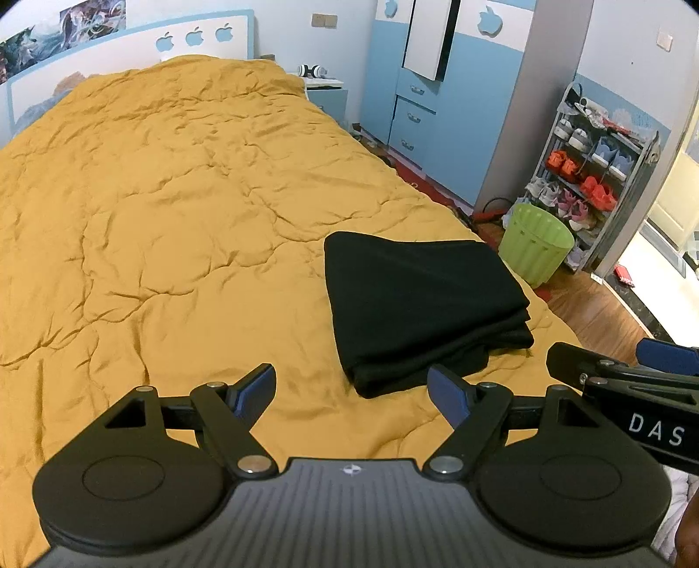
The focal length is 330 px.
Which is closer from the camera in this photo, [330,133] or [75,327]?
[75,327]

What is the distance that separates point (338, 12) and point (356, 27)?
0.542 ft

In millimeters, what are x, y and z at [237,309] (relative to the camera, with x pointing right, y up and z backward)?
(-143, -24, -388)

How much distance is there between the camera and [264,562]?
0.037 m

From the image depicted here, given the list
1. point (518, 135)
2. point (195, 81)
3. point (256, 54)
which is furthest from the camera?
point (256, 54)

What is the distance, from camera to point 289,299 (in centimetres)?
41.0

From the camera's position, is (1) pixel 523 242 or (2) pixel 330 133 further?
(1) pixel 523 242

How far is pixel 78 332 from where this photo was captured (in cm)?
32.4

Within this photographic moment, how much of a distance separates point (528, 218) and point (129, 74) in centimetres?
209.0

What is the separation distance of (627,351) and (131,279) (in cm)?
200.6

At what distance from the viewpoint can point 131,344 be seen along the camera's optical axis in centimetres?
32.9

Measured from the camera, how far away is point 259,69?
1.204 meters

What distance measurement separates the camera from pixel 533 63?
972mm

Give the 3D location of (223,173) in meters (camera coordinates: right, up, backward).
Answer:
(-0.270, 0.243, -0.613)

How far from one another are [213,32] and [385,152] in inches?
53.71

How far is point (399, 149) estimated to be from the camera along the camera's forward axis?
191.3 centimetres

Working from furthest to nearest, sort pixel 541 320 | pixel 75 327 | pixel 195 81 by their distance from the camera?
pixel 195 81 → pixel 541 320 → pixel 75 327

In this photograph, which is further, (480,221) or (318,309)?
(480,221)

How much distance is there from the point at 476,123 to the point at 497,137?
13.9 centimetres

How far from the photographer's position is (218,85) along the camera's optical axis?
107.5 centimetres

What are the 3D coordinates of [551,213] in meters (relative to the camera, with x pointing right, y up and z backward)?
(1.085, 0.419, -1.514)

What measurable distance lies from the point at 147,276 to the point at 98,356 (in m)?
0.140

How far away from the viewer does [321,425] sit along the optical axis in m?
0.306
